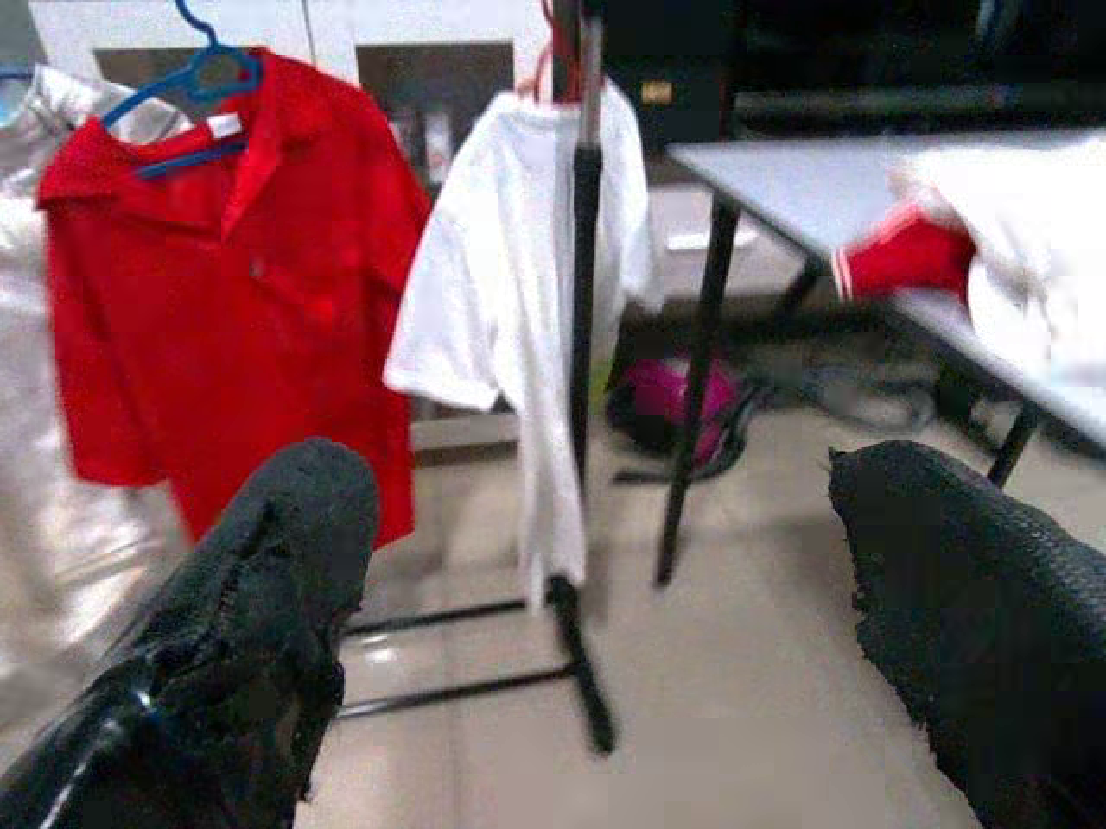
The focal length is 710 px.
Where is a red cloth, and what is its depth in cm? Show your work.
Position in the image: (911, 251)
Edge pixels: (903, 288), (906, 205)
Apparent size = √((906 − 903)² + (288 − 205)²) = 83 px
Actual size ≈ 6.0 cm
Distance = focal length × actual size / apparent size = 710 × 6.0 / 83 = 51.3 cm
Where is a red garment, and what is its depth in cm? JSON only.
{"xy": [225, 292], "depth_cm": 64.8}
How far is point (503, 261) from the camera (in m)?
0.667
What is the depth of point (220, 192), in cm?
63.0
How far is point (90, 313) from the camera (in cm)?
58.6
